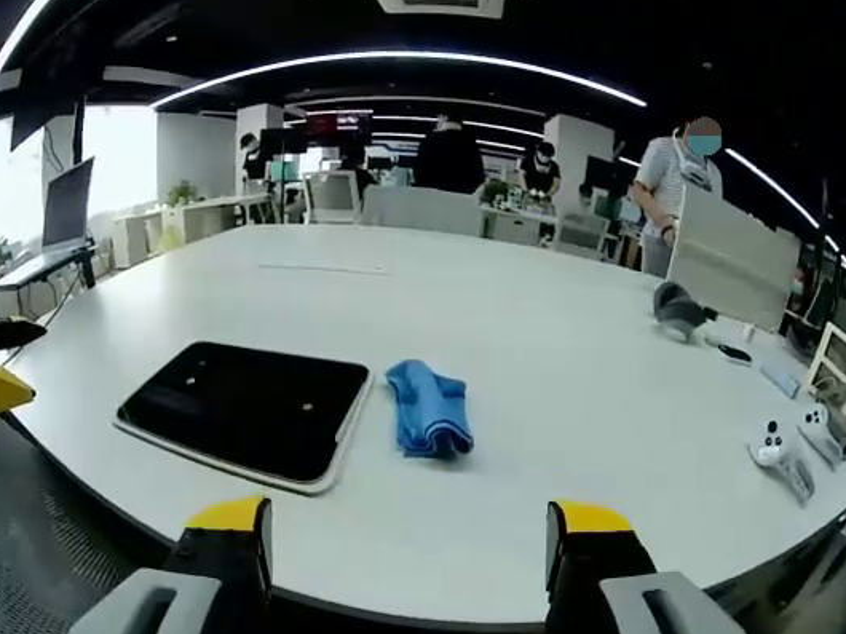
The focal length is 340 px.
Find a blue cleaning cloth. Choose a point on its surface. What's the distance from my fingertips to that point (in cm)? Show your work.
Where the fingertips would meet: at (421, 489), depth ~ 12.8 cm
Blue cleaning cloth: at (428, 400), depth ~ 25.4 cm
Ahead = object depth - fingertip depth = 25.4 - 12.8 = 12.6 cm
Right of the fingertips ~ 1.6 cm
Down from the fingertips ~ -1.9 cm
Straight-line distance = sqrt(ahead**2 + right**2 + down**2) = sqrt(12.6**2 + 1.6**2 + (-1.9)**2) = 12.8 cm
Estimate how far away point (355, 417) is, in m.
0.272
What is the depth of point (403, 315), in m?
0.475
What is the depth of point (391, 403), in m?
0.299
